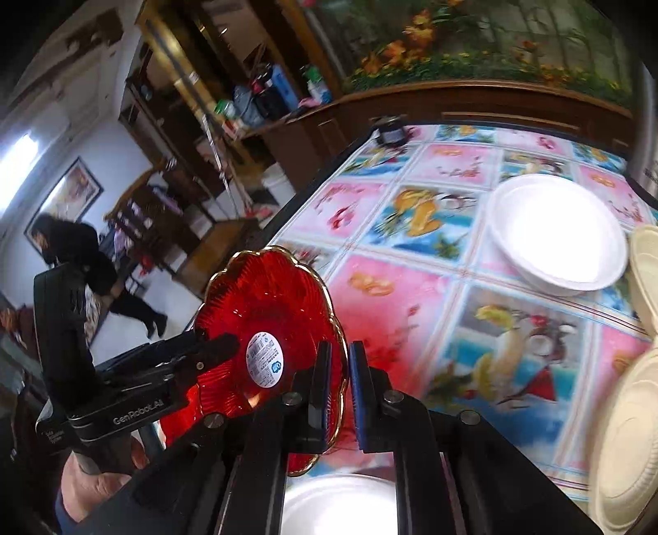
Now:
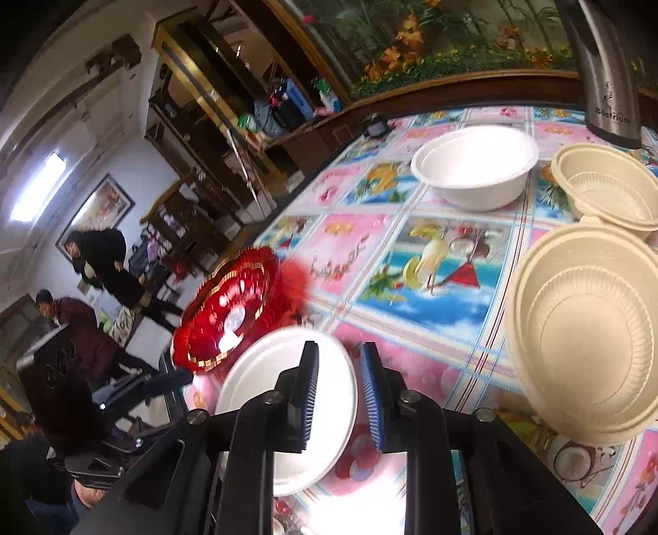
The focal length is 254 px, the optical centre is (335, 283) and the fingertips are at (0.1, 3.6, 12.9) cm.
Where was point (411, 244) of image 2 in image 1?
[478, 331]
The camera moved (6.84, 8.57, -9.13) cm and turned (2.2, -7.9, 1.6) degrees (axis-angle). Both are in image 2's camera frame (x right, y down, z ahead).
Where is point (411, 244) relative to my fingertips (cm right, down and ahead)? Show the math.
In image 1: (478, 331)
Lens distortion: too large to triangulate
Depth by eye ≈ 25.8 cm
Right of the camera ≈ 8.0 cm
Down from the camera ≈ -4.1 cm
From the fingertips = (right, down, depth) − fingertips = (8.0, -4.1, 25.8) − (0.1, 3.6, 12.9) = (7.9, -7.7, 12.9) cm
Between the fingers? no
